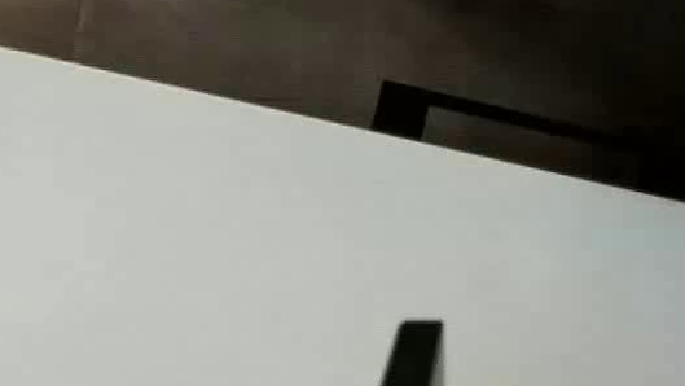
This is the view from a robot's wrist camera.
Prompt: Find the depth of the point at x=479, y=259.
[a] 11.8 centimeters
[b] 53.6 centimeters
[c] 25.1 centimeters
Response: b

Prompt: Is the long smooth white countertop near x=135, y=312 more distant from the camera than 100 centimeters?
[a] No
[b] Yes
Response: a

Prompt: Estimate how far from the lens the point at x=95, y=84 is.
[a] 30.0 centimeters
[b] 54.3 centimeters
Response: b

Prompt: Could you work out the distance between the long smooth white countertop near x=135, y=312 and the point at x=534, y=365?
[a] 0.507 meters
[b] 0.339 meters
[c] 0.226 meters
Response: c

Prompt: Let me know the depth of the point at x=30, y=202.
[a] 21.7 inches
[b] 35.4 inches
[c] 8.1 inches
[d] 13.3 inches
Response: a

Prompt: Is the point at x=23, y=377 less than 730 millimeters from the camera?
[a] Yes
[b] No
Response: a

